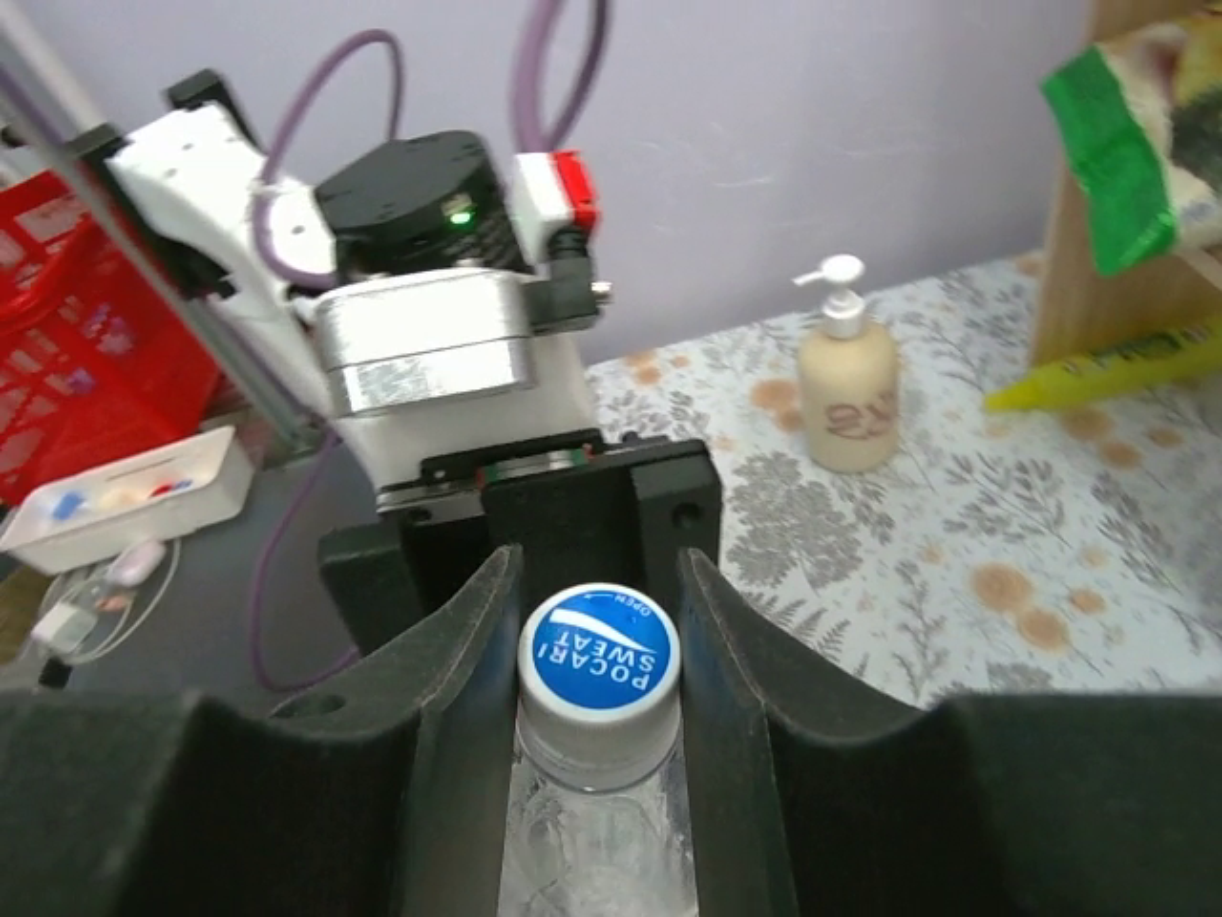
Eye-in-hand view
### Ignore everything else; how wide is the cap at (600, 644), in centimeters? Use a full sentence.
The physical width of the cap at (600, 644) comes out to 2.6 cm.

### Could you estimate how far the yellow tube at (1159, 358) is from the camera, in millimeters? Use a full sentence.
The yellow tube at (1159, 358) has a depth from the camera of 600 mm.

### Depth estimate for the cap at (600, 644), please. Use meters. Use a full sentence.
Relative to the camera, the cap at (600, 644) sits at a depth of 0.129 m.

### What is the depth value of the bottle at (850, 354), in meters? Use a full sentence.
The bottle at (850, 354) lies at roughly 0.567 m from the camera.

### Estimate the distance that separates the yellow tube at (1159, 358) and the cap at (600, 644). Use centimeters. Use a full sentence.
The real-world distance between the yellow tube at (1159, 358) and the cap at (600, 644) is approximately 66.0 cm.

